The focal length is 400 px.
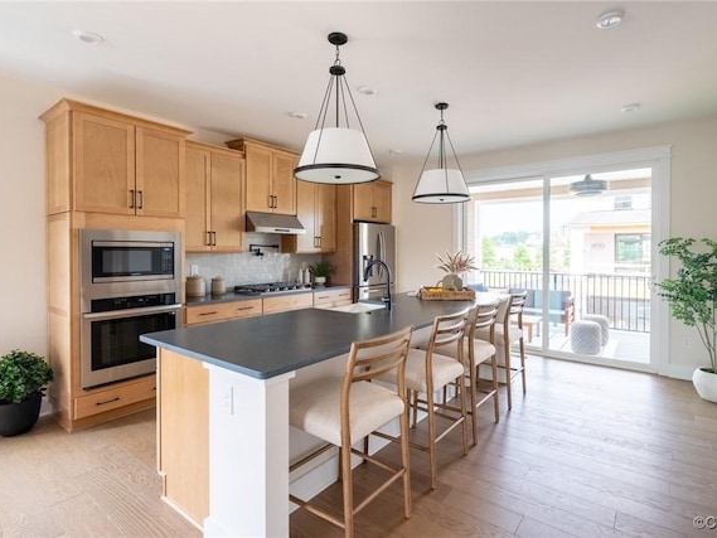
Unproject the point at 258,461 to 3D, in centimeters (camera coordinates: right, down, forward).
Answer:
(-40, 77, 164)

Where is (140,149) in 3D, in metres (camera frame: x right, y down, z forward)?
(-1.78, -0.98, 3.36)

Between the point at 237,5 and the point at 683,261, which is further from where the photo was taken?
the point at 683,261

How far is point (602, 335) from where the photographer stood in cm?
478

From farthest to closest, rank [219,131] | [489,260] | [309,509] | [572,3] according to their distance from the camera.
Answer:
[489,260]
[219,131]
[572,3]
[309,509]

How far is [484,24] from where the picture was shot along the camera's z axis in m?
2.35

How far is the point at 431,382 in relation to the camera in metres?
2.31

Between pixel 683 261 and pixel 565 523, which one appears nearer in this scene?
pixel 565 523

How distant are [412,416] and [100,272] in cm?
263

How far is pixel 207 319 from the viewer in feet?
12.5

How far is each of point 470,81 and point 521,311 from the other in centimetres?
204

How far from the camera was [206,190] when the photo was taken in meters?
4.07

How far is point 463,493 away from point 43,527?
7.03 feet

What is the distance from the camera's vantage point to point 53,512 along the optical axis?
7.04 ft

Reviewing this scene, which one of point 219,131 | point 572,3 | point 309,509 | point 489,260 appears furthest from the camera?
point 489,260

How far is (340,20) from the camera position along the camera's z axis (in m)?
2.32

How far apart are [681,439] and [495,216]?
3334mm

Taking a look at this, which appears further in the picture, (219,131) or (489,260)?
(489,260)

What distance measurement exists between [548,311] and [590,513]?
3.29 metres

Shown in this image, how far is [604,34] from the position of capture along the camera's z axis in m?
2.42

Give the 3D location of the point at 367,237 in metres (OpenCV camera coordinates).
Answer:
(0.12, -0.43, 5.52)

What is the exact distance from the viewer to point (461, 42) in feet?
8.36

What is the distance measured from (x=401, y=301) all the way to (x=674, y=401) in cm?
263
